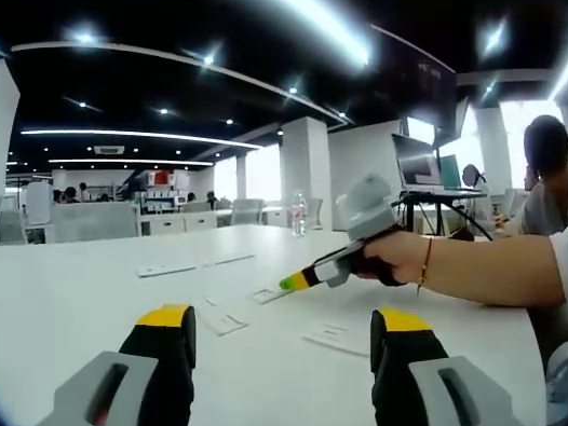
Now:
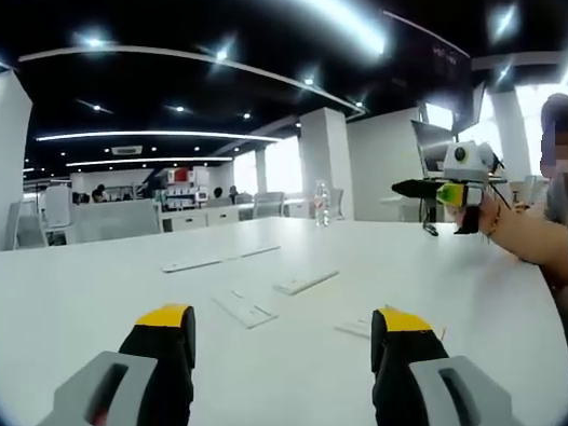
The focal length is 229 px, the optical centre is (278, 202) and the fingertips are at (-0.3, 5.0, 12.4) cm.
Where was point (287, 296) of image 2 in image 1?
[258, 305]
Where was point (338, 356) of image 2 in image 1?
[312, 365]
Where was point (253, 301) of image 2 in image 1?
[224, 309]
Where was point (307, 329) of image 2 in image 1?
[275, 338]
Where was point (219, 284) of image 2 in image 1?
[194, 290]
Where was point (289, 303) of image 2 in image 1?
[260, 312]
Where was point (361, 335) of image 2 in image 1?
[328, 346]
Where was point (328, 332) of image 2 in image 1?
[297, 342]
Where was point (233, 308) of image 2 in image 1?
[206, 316]
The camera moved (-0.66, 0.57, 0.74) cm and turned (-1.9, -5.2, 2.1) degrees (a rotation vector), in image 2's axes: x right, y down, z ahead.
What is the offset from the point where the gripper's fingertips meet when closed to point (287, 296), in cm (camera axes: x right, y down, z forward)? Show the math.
In image 1: (258, 305)
Lens distortion: small
With the camera's turn undone = (258, 305) rotated by (1.9, 5.2, -2.1) degrees = (283, 296)
Disparity in x = 283 - 287 = -4 px, too small to triangulate
Estimated depth ≈ 28.7 cm
Right of the camera ≈ 1.2 cm
Down from the camera ≈ 12.5 cm
Offset = (right, down, depth) - fingertips = (1.2, 12.5, 28.7) - (-0.3, 5.0, 12.4) = (1.5, 7.5, 16.3) cm
Between the fingers? no
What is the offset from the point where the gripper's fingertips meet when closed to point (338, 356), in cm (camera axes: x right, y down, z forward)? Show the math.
In image 1: (312, 365)
Lens distortion: too large to triangulate
Estimated depth ≈ 15.1 cm
Right of the camera ≈ 4.9 cm
Down from the camera ≈ 12.6 cm
Offset = (right, down, depth) - fingertips = (4.9, 12.6, 15.1) - (-0.3, 5.0, 12.4) = (5.2, 7.6, 2.7) cm
Between the fingers? no
